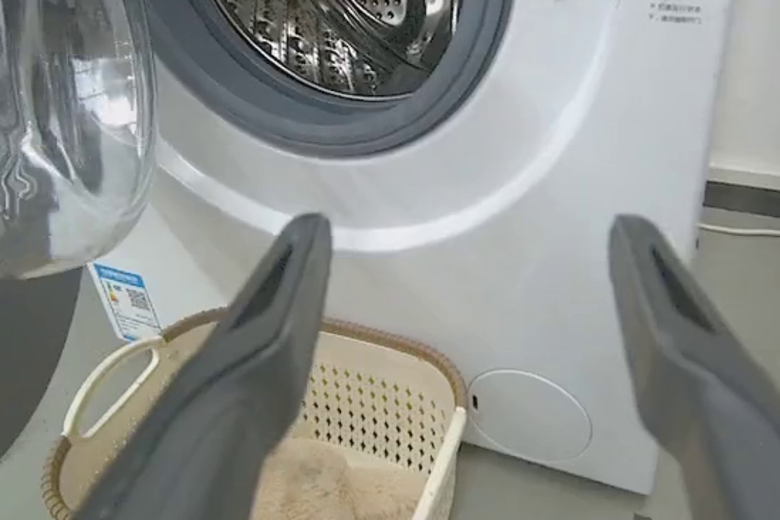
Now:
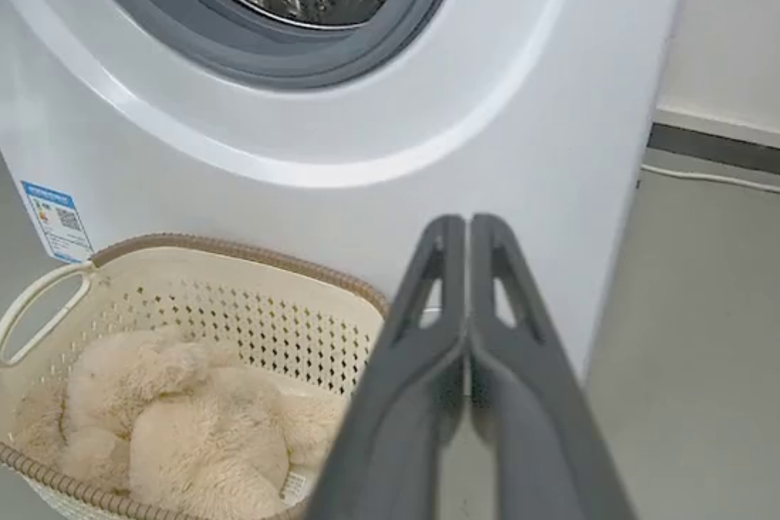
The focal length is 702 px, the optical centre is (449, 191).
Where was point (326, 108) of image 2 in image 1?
[384, 172]
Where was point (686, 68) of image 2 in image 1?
[734, 125]
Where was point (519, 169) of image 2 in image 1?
[577, 218]
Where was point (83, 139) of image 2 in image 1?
[153, 220]
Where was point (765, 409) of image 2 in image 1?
out of view
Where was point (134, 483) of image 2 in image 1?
out of view
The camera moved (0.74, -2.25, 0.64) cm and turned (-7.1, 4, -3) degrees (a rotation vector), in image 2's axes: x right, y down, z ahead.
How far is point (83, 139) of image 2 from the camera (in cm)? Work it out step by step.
In image 1: (153, 220)
Lens distortion: small
Corrected for the turn = (153, 220) rotated by (7.1, -4, 3) degrees = (93, 115)
Parallax in y = 115 - 139 = -24 px
Pixels from centre = 115 - 191 = -76 px
Depth = (focal length · move down - pixels from centre · move ahead) / parallax = (702 · (-2.25) - (-76) · 0.64) / (-24) = (-1579.5 - (-48.64)) / (-24) = -1530.86 / (-24) = 63.8 cm
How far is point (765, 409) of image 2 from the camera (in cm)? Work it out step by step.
In image 1: out of view, so can't triangulate
Depth by eye ≈ 70.3 cm
